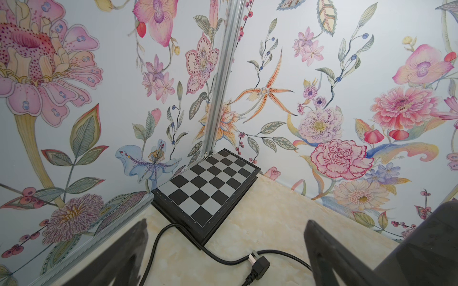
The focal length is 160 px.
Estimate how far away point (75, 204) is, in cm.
28.5
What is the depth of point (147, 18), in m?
0.28
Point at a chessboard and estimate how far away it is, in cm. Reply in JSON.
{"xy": [196, 200], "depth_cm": 37.4}
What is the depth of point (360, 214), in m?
0.52
